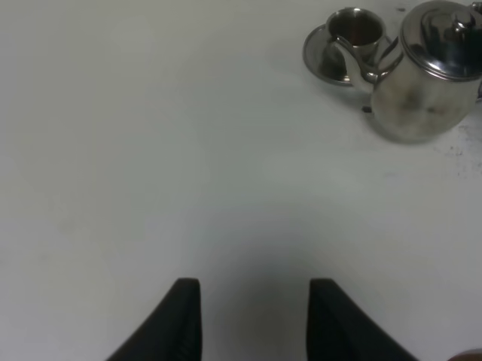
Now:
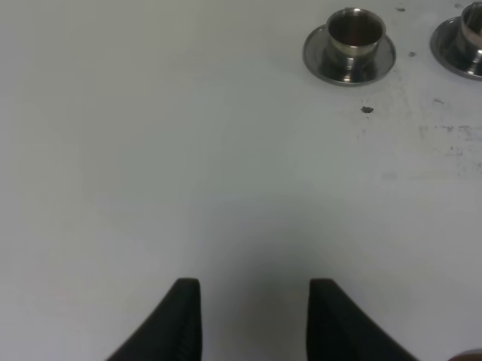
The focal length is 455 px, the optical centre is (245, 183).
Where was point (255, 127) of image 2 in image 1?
[255, 127]
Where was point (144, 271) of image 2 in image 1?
[145, 272]
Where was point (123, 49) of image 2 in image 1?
[123, 49]
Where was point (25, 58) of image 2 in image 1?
[25, 59]
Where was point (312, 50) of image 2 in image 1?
[311, 50]
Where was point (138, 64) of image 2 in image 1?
[138, 64]
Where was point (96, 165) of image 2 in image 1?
[96, 166]
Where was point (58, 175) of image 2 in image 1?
[58, 176]
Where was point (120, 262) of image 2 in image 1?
[121, 263]
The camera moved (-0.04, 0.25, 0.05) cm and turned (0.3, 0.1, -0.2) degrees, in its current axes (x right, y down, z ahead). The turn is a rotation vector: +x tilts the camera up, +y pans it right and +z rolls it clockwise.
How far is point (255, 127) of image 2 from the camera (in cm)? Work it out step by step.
Match in image 1: (255, 127)
Lens distortion: small
Without the rotation = (255, 127) rotated by (-0.3, -0.1, 0.2) degrees = (254, 129)
Disparity in y = 129 − 127 = 2 px, too small to triangulate
Estimated depth ≈ 46.7 cm
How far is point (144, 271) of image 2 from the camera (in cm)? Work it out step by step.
Match in image 1: (145, 272)
Lens distortion: small
Without the rotation = (145, 272) rotated by (-0.3, -0.1, 0.2) degrees = (144, 274)
Disparity in y = 274 − 271 = 3 px, too small to triangulate
Estimated depth ≈ 37.6 cm
